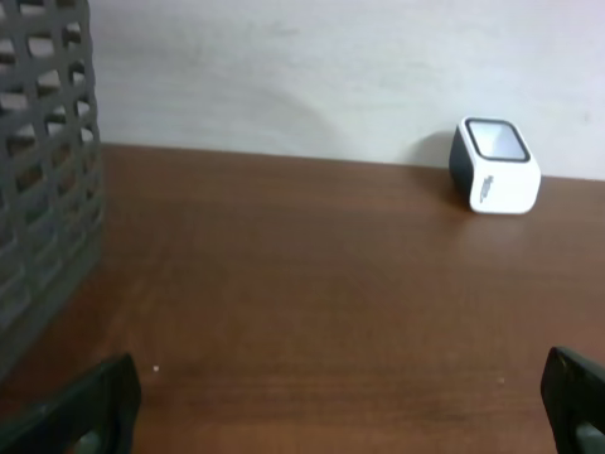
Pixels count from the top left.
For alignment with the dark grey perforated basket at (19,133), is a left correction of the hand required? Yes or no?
yes
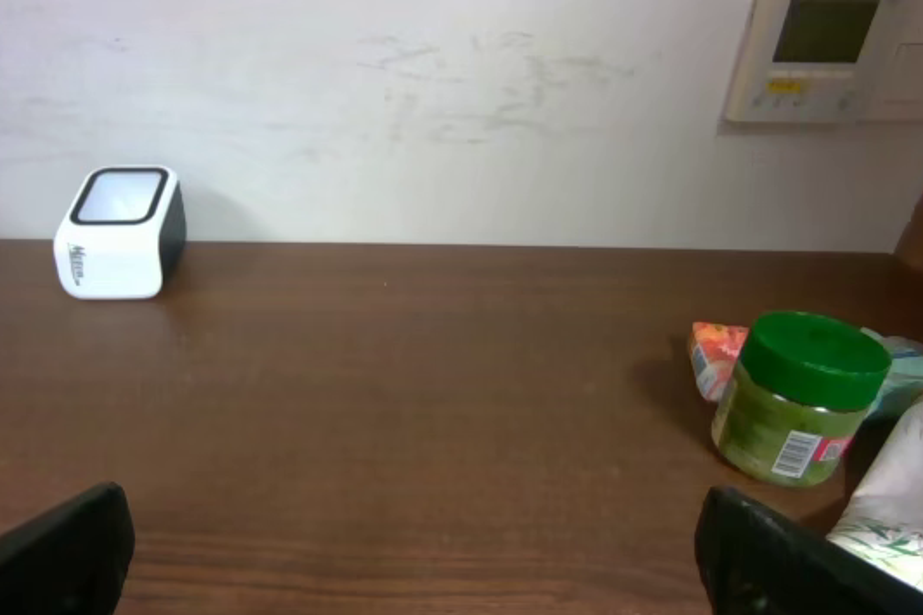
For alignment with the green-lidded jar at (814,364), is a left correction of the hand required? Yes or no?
no
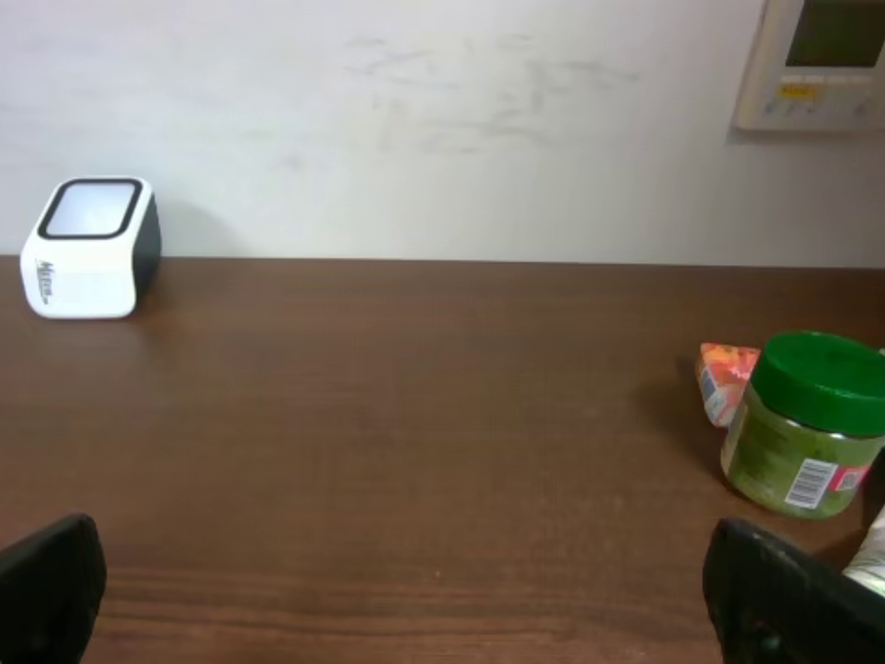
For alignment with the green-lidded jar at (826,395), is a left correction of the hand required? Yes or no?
no
